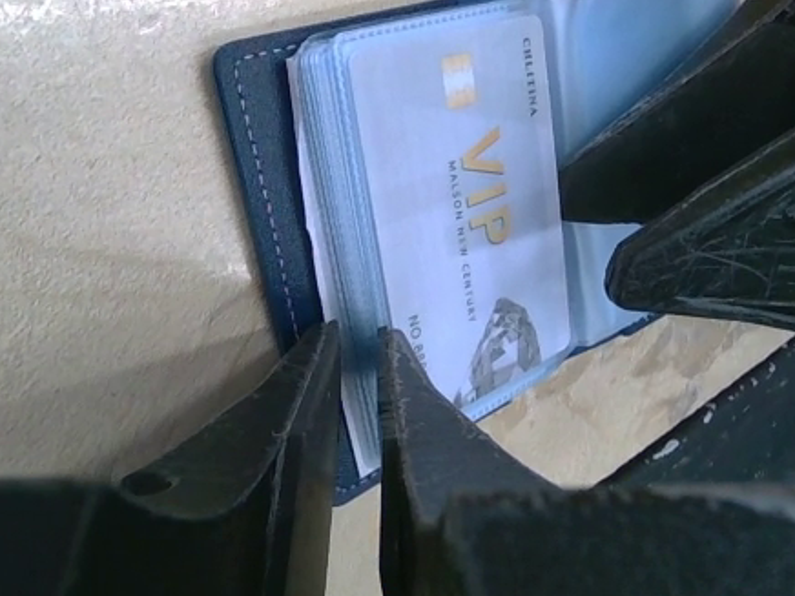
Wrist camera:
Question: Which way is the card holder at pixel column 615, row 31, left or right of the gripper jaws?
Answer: right

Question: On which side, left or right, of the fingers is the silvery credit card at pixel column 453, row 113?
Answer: right

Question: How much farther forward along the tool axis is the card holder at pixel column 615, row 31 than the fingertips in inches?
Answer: 2.9

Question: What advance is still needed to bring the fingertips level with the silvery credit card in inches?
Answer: 1.5

